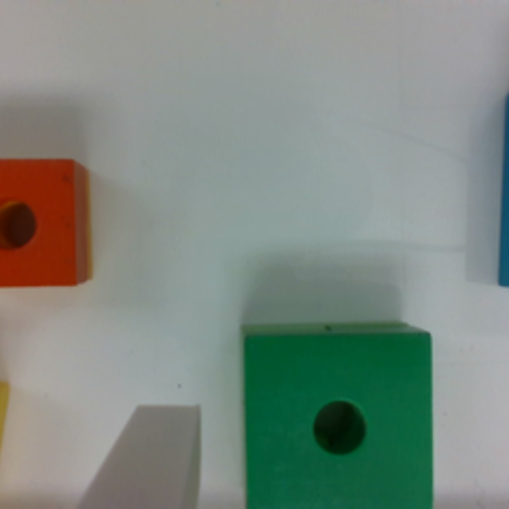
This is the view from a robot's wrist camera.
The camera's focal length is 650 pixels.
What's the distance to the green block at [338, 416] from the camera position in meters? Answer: 0.234
